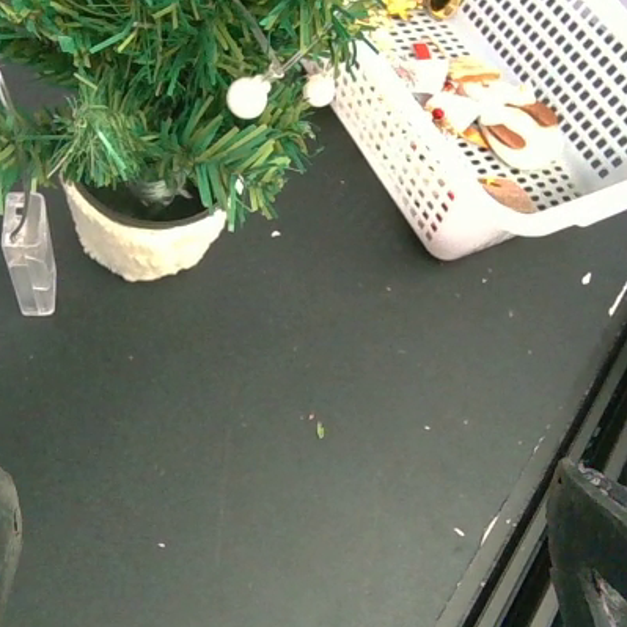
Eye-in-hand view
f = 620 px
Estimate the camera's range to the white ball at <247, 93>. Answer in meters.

0.230 m.

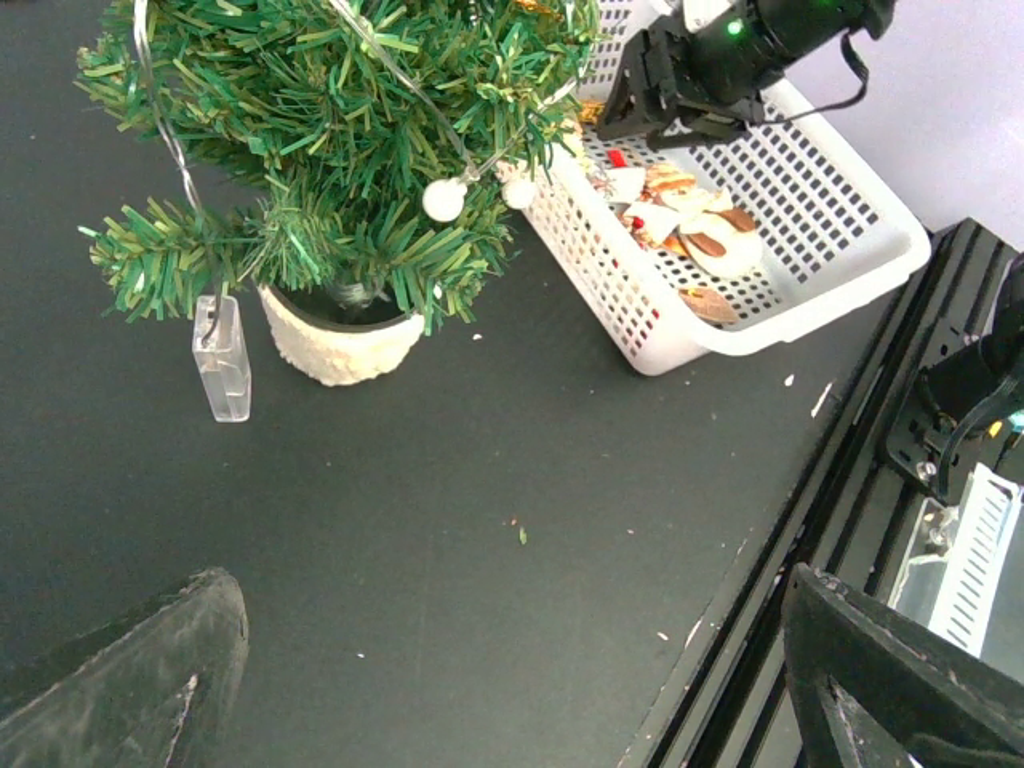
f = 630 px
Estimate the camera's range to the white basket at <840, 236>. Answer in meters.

0.500 m.

